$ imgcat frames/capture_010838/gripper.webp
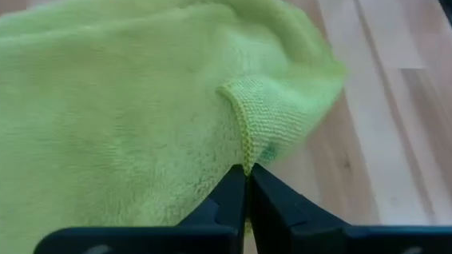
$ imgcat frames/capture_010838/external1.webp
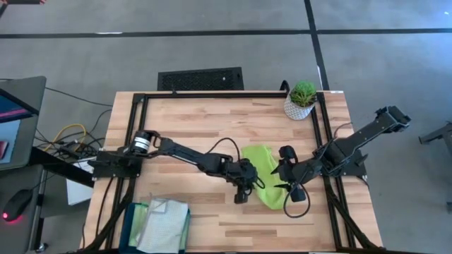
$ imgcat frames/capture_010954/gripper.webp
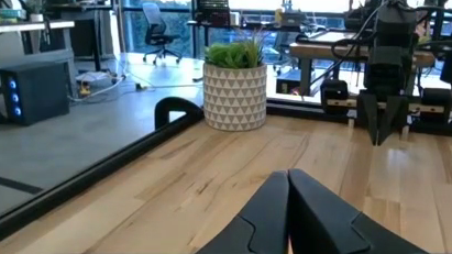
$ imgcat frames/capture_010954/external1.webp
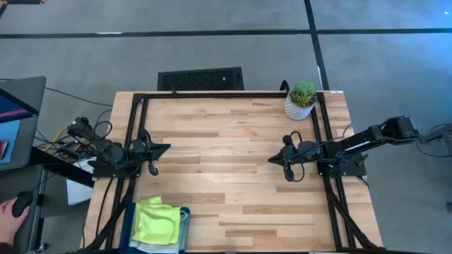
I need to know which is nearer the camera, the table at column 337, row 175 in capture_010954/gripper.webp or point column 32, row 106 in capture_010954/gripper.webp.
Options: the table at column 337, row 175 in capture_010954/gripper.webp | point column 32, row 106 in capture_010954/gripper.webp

the table at column 337, row 175 in capture_010954/gripper.webp

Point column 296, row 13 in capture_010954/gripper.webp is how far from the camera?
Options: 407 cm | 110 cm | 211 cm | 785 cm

407 cm

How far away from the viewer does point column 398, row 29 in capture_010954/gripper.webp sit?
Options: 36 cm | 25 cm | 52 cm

52 cm

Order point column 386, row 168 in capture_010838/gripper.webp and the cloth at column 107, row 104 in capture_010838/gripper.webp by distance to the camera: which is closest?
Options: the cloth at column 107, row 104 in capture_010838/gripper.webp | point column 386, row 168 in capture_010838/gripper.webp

the cloth at column 107, row 104 in capture_010838/gripper.webp

